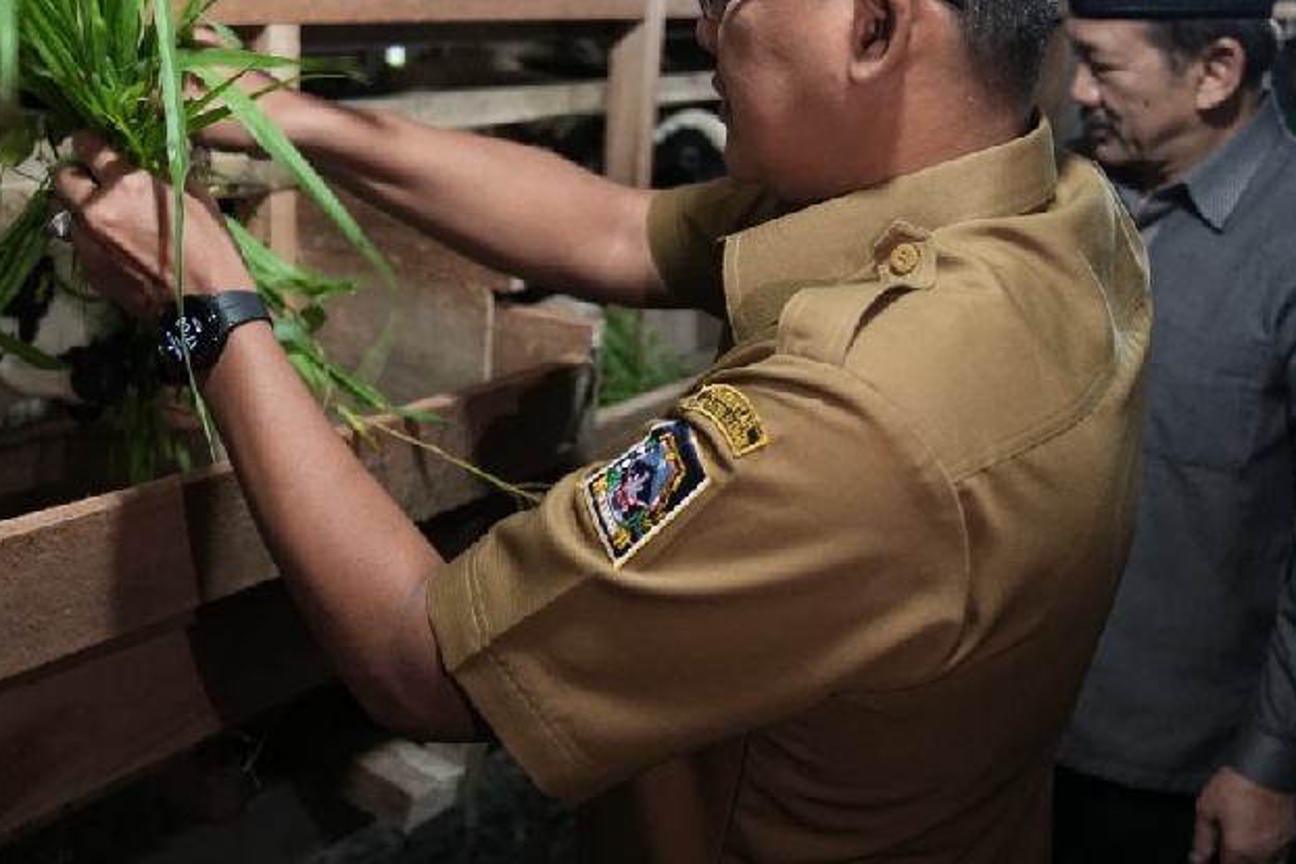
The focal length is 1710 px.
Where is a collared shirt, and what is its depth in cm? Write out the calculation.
Location: (1261, 470)
Edge pixels: (1198, 789), (1274, 107)
Apparent span = √((1274 - 1198)² + (789 - 107)²) = 686 px
Real span ≈ 65.2 cm
Depth = focal length · real span / apparent span = 1710 · 65.2 / 686 = 162.5 cm
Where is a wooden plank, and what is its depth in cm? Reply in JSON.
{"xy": [314, 3], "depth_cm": 159.4}
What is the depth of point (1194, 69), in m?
1.718
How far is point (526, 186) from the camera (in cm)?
146.9
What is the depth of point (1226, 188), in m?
1.680
